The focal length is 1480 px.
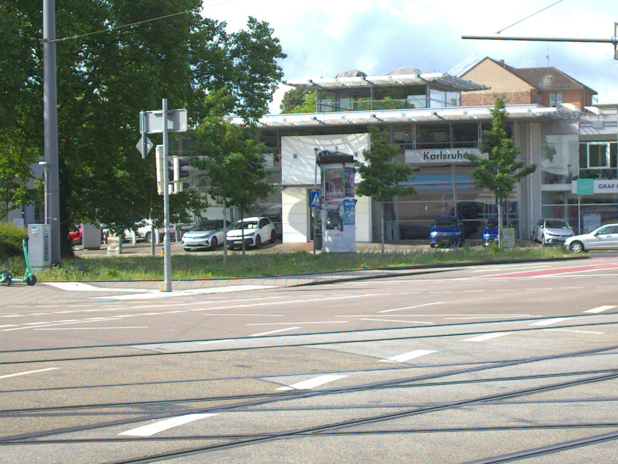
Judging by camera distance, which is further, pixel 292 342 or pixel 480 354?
pixel 292 342

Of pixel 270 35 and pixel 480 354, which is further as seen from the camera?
pixel 270 35

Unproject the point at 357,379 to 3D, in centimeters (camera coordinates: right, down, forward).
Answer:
(47, 142, 1428)

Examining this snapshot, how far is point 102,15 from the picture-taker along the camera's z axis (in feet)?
170

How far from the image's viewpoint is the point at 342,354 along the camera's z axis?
55.5ft

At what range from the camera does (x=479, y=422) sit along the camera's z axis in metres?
11.1

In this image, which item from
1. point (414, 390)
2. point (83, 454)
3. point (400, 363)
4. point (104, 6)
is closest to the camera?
point (83, 454)

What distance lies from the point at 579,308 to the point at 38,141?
39.6m

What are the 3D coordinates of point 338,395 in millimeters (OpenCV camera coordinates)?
(264, 1423, 13013)

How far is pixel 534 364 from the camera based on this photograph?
15.4 metres

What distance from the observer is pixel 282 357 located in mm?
16832

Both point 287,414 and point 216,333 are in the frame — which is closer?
point 287,414

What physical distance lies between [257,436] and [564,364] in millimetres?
5547

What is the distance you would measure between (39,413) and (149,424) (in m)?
1.34

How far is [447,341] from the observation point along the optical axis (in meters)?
18.8

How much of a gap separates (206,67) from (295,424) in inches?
1942

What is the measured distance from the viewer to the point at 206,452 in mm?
9908

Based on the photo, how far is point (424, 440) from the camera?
10.1 m

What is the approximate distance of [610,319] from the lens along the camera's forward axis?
72.2 feet

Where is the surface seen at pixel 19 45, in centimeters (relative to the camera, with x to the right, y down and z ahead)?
(-936, -600, 4786)

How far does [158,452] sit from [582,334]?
34.9ft

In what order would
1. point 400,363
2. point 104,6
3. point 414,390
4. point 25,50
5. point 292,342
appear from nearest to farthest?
point 414,390 < point 400,363 < point 292,342 < point 25,50 < point 104,6

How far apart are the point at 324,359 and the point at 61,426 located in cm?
542
